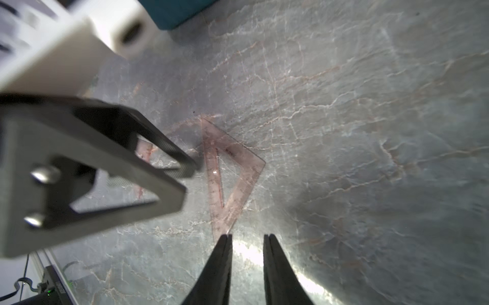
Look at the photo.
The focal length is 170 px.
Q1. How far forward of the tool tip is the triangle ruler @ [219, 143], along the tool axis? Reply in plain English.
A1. The approach-axis offset between the TCP and the triangle ruler is 8.6 cm.

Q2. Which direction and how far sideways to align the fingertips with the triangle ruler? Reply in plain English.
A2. Relative to the jaws, the side-to-side position of the triangle ruler is 2.6 cm to the left.

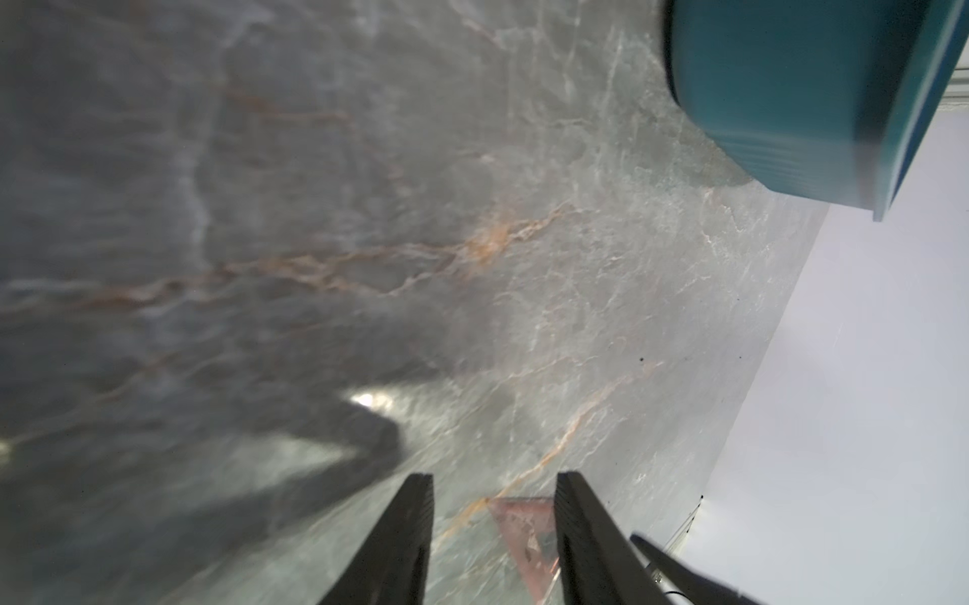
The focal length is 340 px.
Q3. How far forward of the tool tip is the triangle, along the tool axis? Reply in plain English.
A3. The approach-axis offset between the TCP and the triangle is 3.8 cm.

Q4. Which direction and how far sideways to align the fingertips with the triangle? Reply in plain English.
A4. Relative to the jaws, the side-to-side position of the triangle is 1.7 cm to the right.

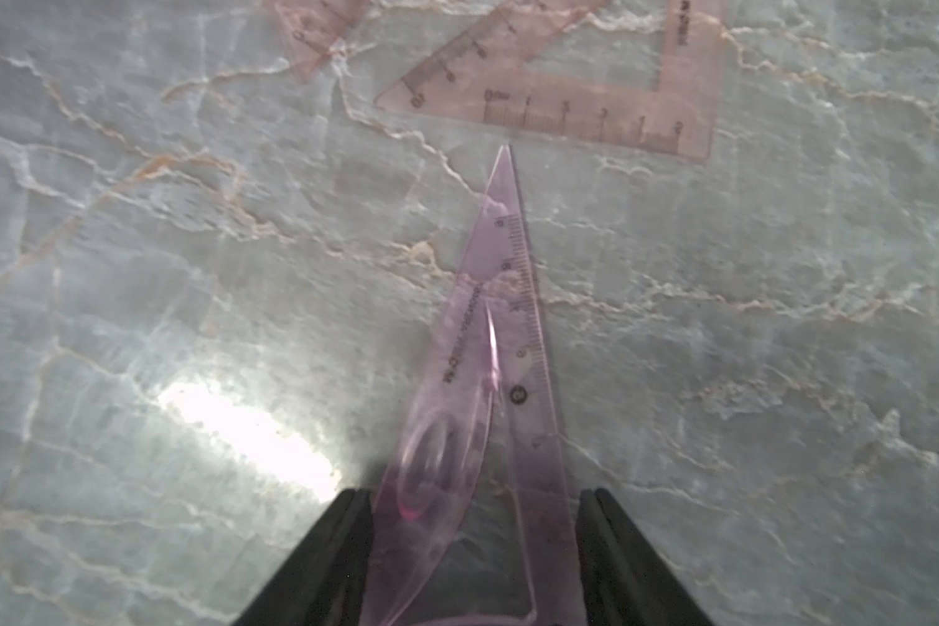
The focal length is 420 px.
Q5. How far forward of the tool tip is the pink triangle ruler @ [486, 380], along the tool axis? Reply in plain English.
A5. The approach-axis offset between the TCP and the pink triangle ruler @ [486, 380] is 1.9 cm.

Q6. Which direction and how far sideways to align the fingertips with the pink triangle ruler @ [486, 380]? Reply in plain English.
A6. Relative to the jaws, the side-to-side position of the pink triangle ruler @ [486, 380] is 0.4 cm to the right.

